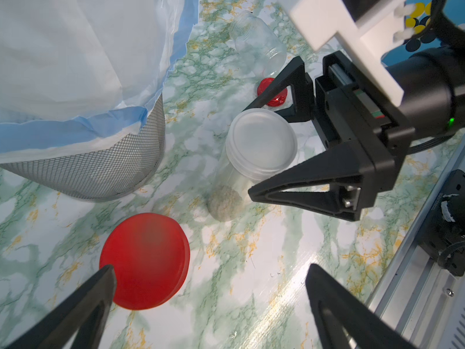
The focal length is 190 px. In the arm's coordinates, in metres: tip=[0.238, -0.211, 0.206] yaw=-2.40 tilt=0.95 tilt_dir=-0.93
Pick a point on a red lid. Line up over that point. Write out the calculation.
Red lid: pixel (146, 250)
Going straight down, the gripper lands at: (188, 272)
Gap right in the picture ~ -0.040 m
Gap up in the picture ~ 0.015 m
Picture right, in the arm's axes = (cos(yaw), sin(yaw)) = (cos(-2.40), sin(-2.40)) = (-0.737, -0.675)
Picture up, in the arm's axes = (-sin(yaw), cos(yaw)) = (0.675, -0.737)
Move = gap right * picture right + gap up * picture up = -0.040 * (-0.737, -0.675) + 0.015 * (0.675, -0.737) = (0.040, 0.016) m
Target = tip + move = (0.238, -0.211) + (0.040, 0.016) = (0.278, -0.195) m
Length of the move = sqrt(0.040**2 + 0.016**2) = 0.043 m
Already lined up (within 0.02 m)? 0.043 >= 0.02, so no
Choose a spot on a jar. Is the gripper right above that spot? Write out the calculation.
Jar: pixel (258, 153)
Going straight down, the gripper lands at: (188, 272)
Gap right in the picture ~ 0.044 m
Gap up in the picture ~ 0.079 m
Picture right, in the arm's axes = (cos(yaw), sin(yaw)) = (cos(-2.40), sin(-2.40)) = (-0.737, -0.675)
Picture up, in the arm's axes = (-sin(yaw), cos(yaw)) = (0.675, -0.737)
Move = gap right * picture right + gap up * picture up = 0.044 * (-0.737, -0.675) + 0.079 * (0.675, -0.737) = (0.021, -0.088) m
Target = tip + move = (0.238, -0.211) + (0.021, -0.088) = (0.259, -0.299) m
Length of the move = sqrt(0.021**2 + (-0.088)**2) = 0.090 m
Lined up (within 0.02 m)? 0.090 >= 0.02, so no
